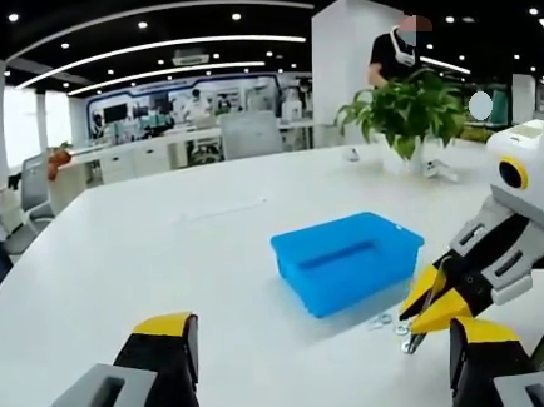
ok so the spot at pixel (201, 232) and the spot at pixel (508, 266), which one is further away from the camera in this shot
spot at pixel (201, 232)
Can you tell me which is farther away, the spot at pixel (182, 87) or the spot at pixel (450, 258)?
spot at pixel (182, 87)
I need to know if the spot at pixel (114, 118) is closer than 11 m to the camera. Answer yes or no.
yes
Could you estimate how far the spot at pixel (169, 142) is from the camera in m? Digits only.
2.583
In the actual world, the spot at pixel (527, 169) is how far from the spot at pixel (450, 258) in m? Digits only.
0.093
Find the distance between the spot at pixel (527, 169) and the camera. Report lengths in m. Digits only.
0.104
